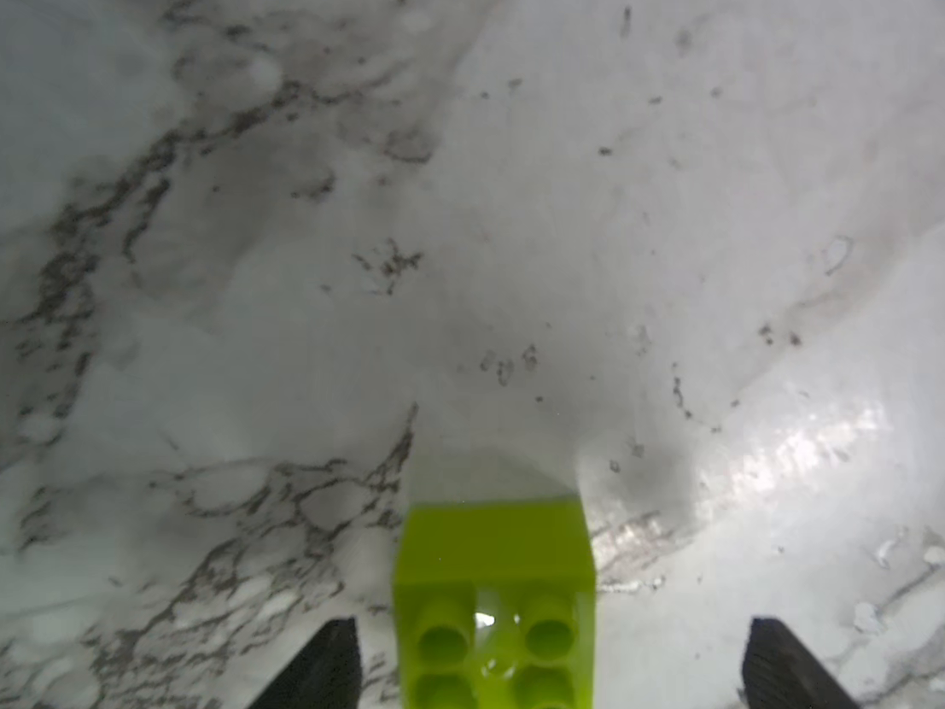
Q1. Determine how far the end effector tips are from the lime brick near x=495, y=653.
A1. roughly 14 mm

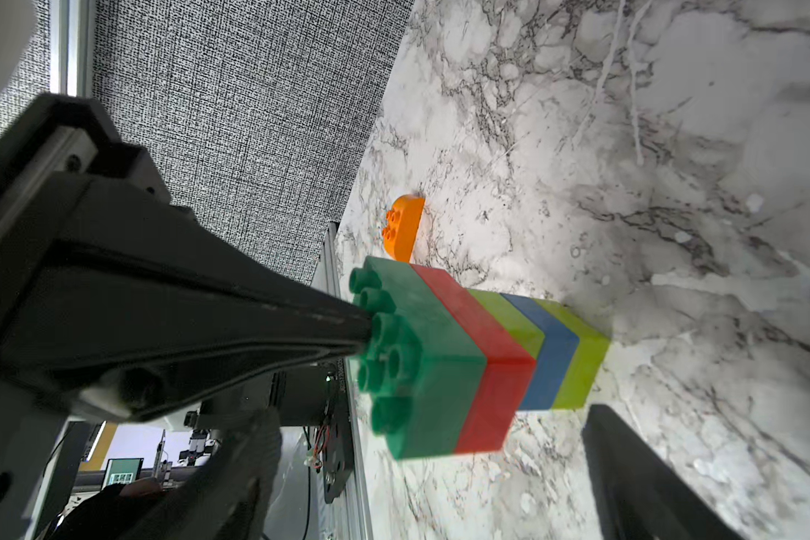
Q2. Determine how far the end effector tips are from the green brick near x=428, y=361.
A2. roughly 17 mm

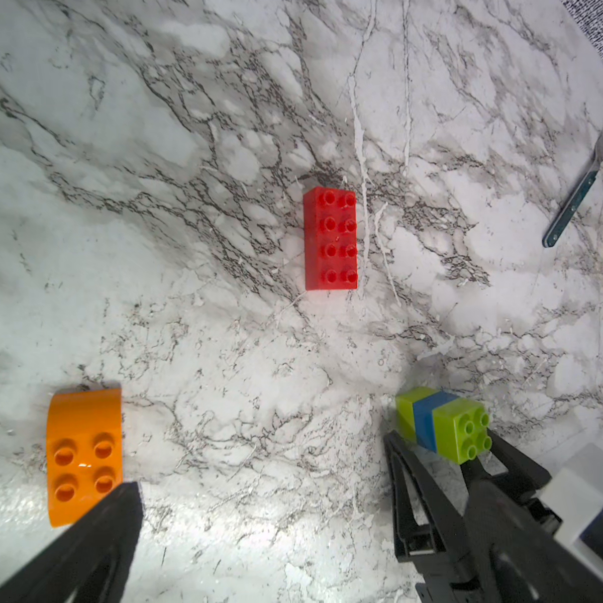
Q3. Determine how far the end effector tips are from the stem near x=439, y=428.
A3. roughly 170 mm

